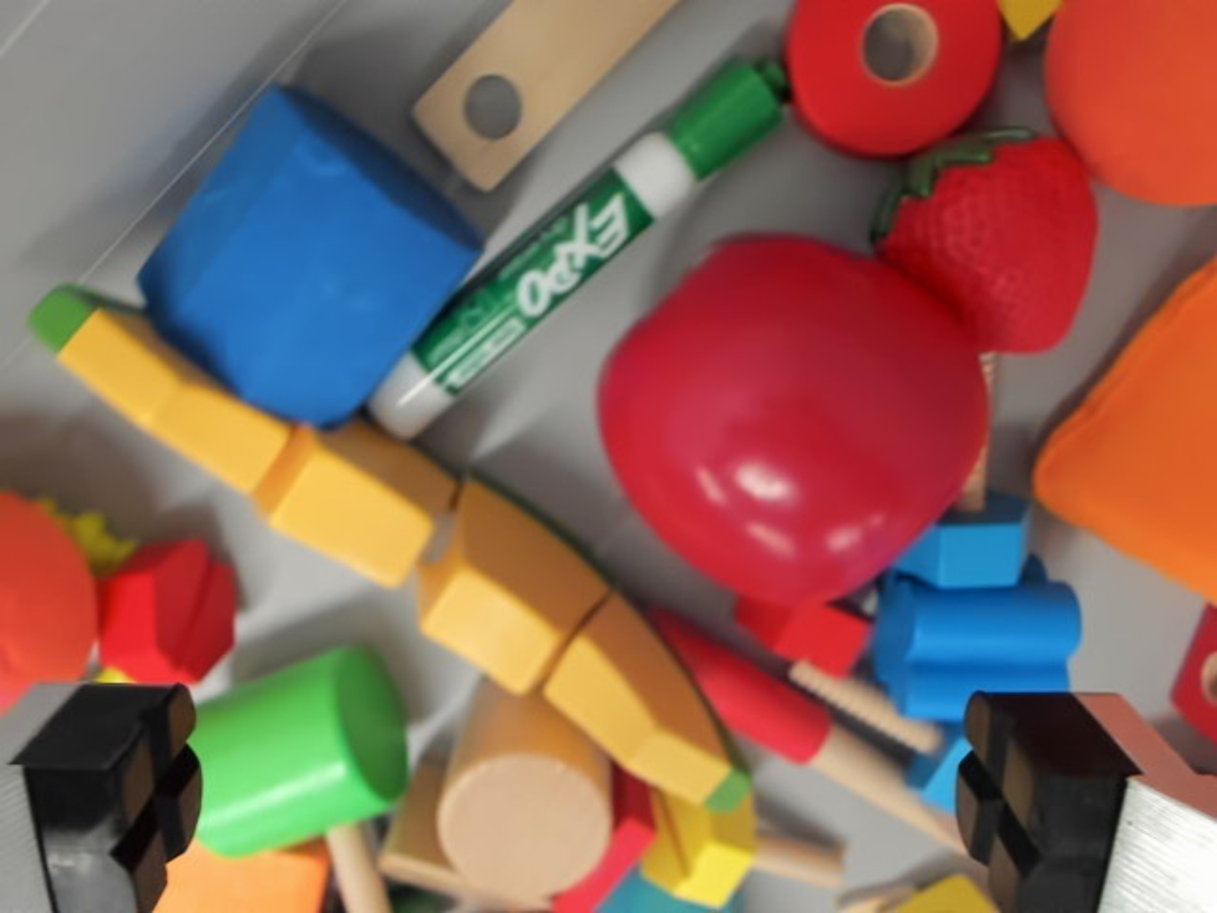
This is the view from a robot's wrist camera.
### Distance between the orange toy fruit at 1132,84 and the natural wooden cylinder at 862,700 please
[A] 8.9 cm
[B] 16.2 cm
[B]

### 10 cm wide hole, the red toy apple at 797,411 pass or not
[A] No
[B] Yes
[B]

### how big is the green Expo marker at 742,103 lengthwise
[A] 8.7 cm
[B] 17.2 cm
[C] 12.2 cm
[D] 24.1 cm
[C]

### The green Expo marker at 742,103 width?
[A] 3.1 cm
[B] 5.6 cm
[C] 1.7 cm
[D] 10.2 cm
[C]

